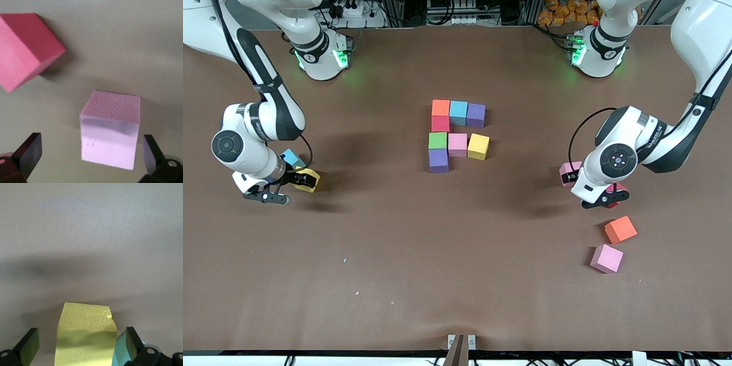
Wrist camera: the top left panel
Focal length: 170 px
check: width of the pink block near (111, 136) < 3cm? (yes/no)
Answer: No.
Can u tell how long the pink block near (111, 136) is
Measure in cm. Digits only.
Answer: 8.4
